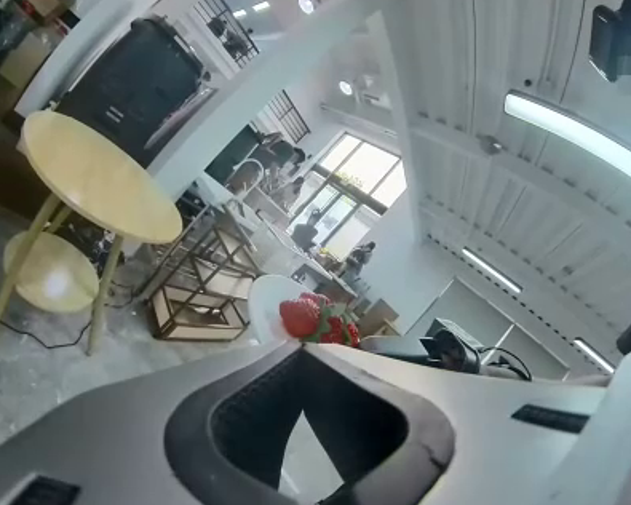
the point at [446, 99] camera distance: 1880 millimetres
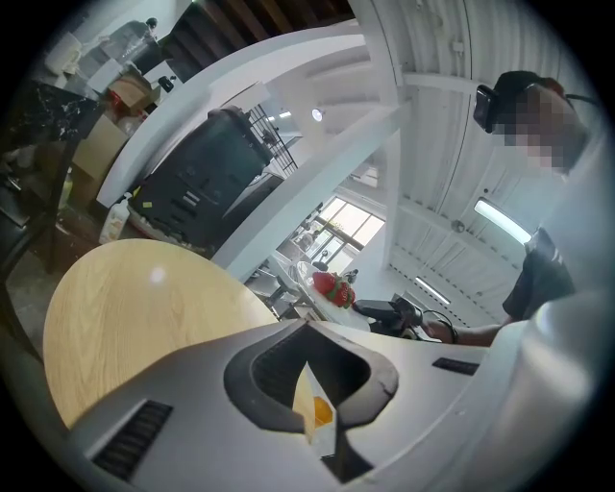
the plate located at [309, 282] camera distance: 201 millimetres
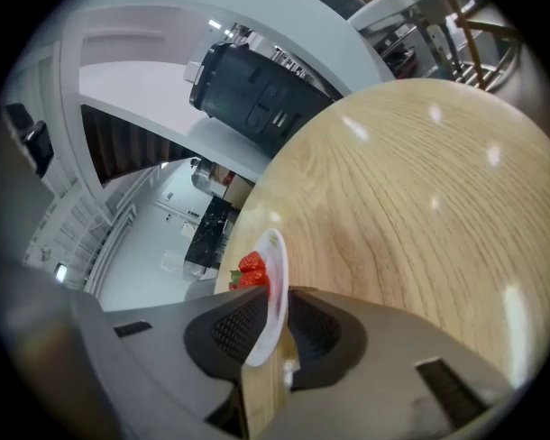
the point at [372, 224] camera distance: 81 millimetres
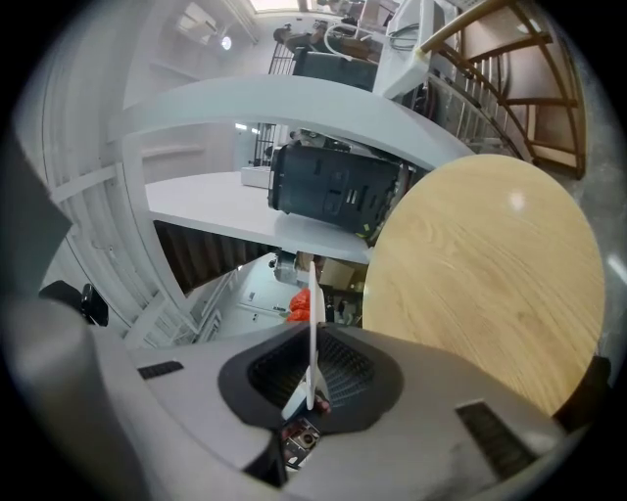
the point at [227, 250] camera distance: 2264 millimetres
